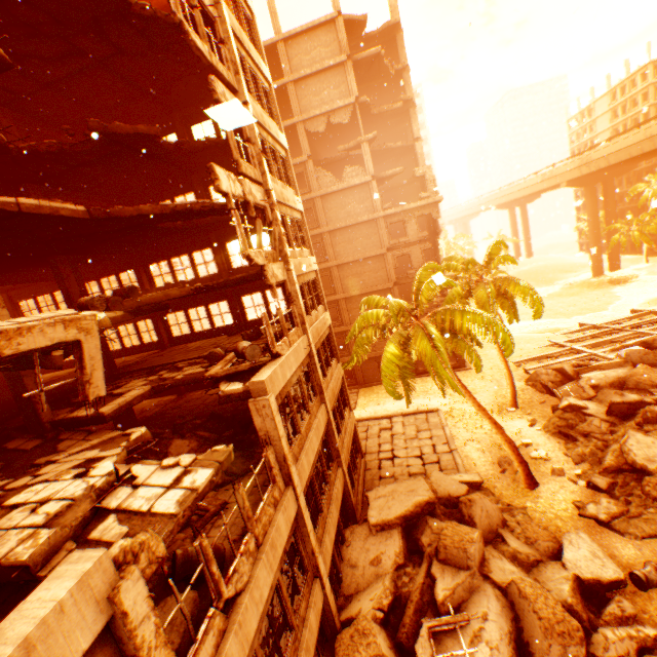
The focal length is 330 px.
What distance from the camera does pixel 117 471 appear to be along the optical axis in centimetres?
634

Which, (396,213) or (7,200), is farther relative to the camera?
(396,213)

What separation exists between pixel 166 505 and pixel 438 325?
42.7ft

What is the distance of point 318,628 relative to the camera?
902 cm

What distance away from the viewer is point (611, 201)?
56.0 meters

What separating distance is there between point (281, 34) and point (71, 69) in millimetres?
21180

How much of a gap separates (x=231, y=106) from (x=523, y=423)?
21985 millimetres

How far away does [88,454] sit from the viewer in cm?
762

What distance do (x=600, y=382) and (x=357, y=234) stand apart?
20875mm

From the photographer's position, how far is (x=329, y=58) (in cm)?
2688

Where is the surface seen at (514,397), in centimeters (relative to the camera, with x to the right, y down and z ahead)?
(1250, 465, 2203)

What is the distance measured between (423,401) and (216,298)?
57.2 ft

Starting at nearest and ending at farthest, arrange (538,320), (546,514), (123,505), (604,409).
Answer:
(123,505)
(546,514)
(604,409)
(538,320)

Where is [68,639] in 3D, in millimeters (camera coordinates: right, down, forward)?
(-2522, 3009, 3184)

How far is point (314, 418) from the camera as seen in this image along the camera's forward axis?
12.4 meters

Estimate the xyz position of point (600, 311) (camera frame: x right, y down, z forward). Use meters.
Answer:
(36.96, -2.31, 44.72)

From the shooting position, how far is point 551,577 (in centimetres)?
1055

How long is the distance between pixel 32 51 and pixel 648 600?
26.3 m

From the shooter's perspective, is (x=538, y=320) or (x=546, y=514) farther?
(x=538, y=320)

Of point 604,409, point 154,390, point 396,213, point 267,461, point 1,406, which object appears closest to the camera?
point 267,461

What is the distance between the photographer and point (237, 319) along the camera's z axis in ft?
61.3

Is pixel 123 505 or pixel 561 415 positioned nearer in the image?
pixel 123 505

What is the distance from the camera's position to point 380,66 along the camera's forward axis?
27.8 meters
